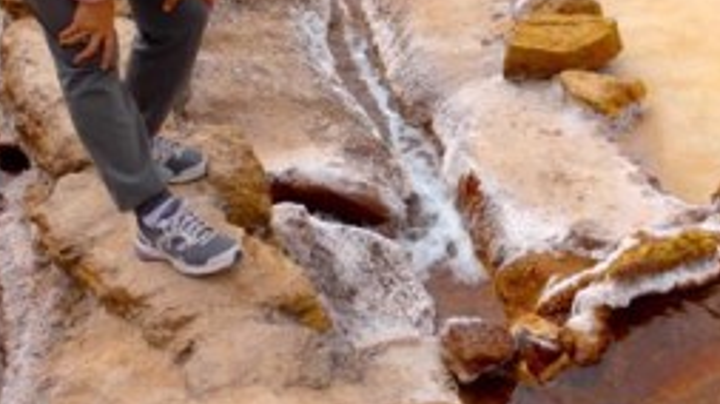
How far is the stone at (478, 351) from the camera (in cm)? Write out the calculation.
Edge pixels: (440, 351), (517, 351)
Real size: about 19.8 cm
Size in pixels = 517 - 440 = 77 px
Focal length: about 1280 px
Distance = focal length * real size / size in pixels = 1280 * 19.8 / 77 = 329.1 cm
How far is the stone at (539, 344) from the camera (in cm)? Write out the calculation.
Edge pixels: (528, 314), (540, 383)
Real size: about 18.2 cm
Size in pixels = sqrt((540 - 528)^2 + (383 - 314)^2) = 70 px
Distance = focal length * real size / size in pixels = 1280 * 18.2 / 70 = 332.8 cm
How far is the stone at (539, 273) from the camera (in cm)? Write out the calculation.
Edge pixels: (500, 303), (593, 258)
Real size: about 30.4 cm
Size in pixels = sqrt((593 - 500)^2 + (303 - 258)^2) = 103 px
Distance = focal length * real size / size in pixels = 1280 * 30.4 / 103 = 377.8 cm
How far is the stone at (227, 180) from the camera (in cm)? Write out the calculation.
Edge pixels: (217, 125), (249, 233)
Real size: about 30.2 cm
Size in pixels = sqrt((249 - 217)^2 + (233 - 125)^2) = 113 px
Distance = focal length * real size / size in pixels = 1280 * 30.2 / 113 = 342.1 cm
